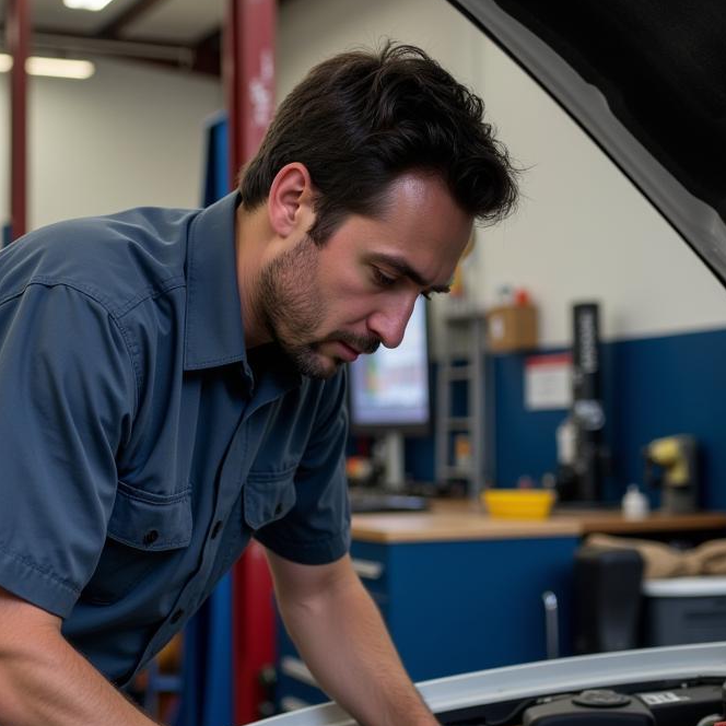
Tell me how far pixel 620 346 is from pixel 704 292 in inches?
24.0

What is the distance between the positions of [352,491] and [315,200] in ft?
13.8

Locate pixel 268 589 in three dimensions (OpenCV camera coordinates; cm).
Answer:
(-27, 65, 365)

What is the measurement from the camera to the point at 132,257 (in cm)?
136

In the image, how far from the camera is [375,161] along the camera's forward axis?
4.52ft

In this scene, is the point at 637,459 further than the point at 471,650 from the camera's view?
Yes

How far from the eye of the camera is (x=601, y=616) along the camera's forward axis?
340cm

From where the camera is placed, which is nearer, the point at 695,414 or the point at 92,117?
the point at 695,414

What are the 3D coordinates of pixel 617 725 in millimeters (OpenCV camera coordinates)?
(294, 419, 1476)

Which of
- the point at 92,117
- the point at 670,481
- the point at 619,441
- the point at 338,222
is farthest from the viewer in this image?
the point at 92,117

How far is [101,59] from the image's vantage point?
38.3 feet

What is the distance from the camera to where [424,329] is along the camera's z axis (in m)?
5.35

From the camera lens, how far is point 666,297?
211 inches

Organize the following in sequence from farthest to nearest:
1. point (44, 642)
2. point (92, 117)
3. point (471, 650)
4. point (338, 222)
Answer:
point (92, 117) > point (471, 650) > point (338, 222) > point (44, 642)

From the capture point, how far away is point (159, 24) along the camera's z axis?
11097 millimetres

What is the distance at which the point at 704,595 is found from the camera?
11.6ft

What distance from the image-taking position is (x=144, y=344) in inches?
51.3

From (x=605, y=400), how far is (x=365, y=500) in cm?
157

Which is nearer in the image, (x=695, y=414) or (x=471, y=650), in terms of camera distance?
(x=471, y=650)

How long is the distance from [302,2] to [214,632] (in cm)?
712

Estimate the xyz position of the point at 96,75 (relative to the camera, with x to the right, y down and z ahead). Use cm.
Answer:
(-242, -260, 1167)

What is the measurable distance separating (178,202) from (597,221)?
21.0 feet

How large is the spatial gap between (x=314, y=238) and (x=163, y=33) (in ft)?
34.4
